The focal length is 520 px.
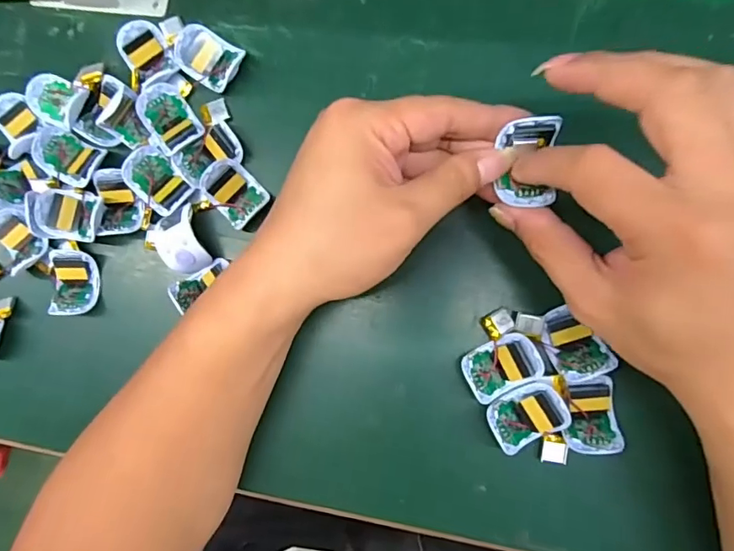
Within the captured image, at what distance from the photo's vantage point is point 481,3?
32.5cm

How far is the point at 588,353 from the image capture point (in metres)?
0.303

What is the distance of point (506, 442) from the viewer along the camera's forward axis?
0.300 m

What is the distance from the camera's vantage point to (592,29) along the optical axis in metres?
0.319

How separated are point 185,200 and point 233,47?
0.101 m

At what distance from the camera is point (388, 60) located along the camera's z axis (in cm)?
32.5

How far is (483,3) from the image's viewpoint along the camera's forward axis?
1.065ft

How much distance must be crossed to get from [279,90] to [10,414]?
0.298 meters

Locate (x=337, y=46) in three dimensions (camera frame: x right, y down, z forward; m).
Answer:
(-0.020, -0.143, 0.328)

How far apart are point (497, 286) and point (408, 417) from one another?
3.91 inches

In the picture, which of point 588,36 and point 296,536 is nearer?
point 588,36

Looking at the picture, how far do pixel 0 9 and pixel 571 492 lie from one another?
0.485 m

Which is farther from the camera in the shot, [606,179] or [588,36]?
[588,36]

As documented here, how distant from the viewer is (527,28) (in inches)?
12.72

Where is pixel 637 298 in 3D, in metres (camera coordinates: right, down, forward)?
(0.107, 0.010, 0.218)

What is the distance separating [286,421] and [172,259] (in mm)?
125

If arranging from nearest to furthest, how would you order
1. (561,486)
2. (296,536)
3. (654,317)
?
(654,317)
(561,486)
(296,536)

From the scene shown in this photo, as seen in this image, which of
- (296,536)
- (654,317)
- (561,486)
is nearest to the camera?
(654,317)

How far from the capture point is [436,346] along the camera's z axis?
0.333 meters

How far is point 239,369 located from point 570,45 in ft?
0.876

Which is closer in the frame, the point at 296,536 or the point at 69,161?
the point at 69,161

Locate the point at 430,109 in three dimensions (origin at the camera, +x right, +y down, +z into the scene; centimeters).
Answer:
(2.7, -7.4, 23.6)

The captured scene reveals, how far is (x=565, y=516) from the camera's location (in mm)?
314
